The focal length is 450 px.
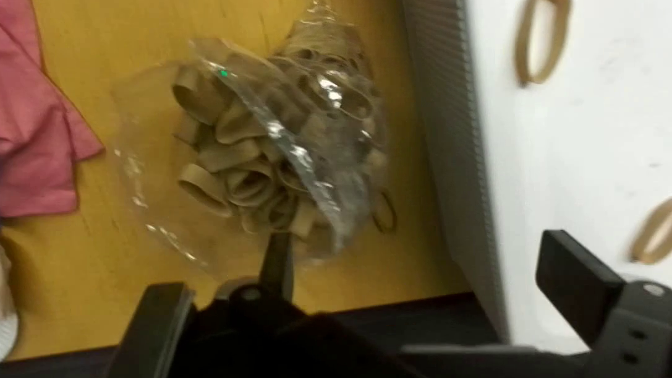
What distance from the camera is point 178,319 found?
101 mm

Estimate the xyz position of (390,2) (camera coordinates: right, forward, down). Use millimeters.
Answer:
(48, 402, -164)

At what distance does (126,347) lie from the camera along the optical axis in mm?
91

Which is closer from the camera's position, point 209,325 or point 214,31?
point 209,325

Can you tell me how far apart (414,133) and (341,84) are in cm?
16.7

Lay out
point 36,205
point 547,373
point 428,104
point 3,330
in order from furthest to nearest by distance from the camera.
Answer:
1. point 3,330
2. point 36,205
3. point 428,104
4. point 547,373

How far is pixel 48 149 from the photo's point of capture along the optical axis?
42.9cm

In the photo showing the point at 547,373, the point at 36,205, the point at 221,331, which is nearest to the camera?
the point at 547,373

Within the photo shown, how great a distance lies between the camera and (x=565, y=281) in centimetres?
14.0

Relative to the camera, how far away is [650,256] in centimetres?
32.8

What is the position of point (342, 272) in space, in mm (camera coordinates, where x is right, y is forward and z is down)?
(8, 514, 95)

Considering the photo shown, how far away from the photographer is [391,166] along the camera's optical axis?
463 mm

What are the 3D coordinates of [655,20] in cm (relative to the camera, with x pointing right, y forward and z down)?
(18.2, 26.2, -9.6)

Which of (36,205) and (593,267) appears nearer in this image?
(593,267)

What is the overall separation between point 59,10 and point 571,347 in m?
0.52

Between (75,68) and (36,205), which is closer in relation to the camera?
(75,68)

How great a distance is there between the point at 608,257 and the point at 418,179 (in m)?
0.19

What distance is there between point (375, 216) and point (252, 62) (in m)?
0.27

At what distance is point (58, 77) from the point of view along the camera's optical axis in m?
0.42

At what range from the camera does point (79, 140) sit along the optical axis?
441 mm

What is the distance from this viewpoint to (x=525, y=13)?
0.26 m

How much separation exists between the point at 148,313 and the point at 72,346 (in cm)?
56.2

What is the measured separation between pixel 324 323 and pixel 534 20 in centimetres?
23.5
